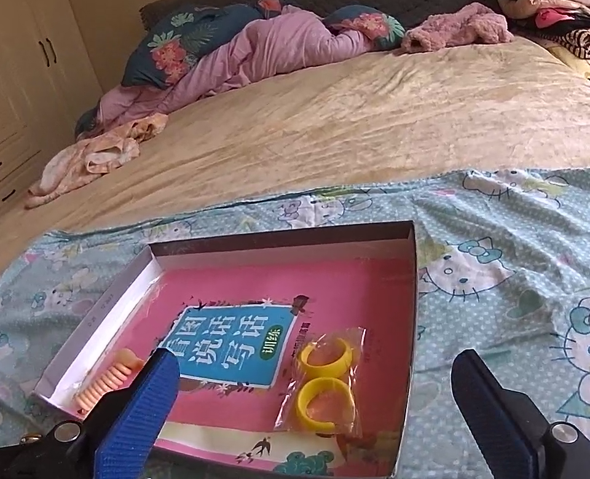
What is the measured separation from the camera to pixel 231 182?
60.1cm

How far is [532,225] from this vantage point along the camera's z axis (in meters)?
0.31

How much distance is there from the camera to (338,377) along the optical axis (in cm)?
23.4

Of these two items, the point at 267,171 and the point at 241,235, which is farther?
the point at 267,171

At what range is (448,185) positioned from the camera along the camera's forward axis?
416 millimetres

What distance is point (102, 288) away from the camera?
0.43 metres

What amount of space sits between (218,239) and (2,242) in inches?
33.68

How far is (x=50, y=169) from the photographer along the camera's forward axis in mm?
1023

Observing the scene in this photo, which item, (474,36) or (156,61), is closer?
(474,36)

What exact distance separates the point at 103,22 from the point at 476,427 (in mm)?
3128

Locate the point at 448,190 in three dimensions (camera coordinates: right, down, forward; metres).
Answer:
(0.176, -0.058, 0.405)

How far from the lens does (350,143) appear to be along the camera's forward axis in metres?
0.61

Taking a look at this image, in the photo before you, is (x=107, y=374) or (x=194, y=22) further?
(x=194, y=22)

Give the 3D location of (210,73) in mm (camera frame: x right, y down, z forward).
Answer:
(-350, -679, 1413)

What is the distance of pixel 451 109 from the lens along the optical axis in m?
0.64

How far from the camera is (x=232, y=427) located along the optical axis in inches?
9.19

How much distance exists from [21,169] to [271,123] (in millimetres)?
2077

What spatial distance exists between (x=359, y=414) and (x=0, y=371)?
1.412 ft

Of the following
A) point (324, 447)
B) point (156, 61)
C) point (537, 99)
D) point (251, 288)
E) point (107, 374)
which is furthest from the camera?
point (156, 61)

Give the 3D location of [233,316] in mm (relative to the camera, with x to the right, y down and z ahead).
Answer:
(-55, 68, 327)

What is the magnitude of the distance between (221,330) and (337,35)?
1405mm

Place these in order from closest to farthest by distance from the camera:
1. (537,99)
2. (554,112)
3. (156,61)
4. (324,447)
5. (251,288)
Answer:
(324,447), (251,288), (554,112), (537,99), (156,61)

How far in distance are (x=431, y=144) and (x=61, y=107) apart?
106.49 inches
